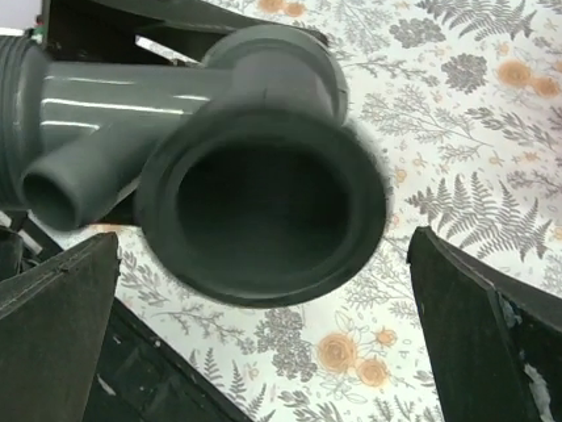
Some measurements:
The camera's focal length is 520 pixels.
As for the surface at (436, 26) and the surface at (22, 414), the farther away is the surface at (436, 26).
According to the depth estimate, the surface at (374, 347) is 56.1 centimetres from the camera.
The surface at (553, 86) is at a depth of 63.8 centimetres.
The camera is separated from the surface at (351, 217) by 14.0 centimetres.
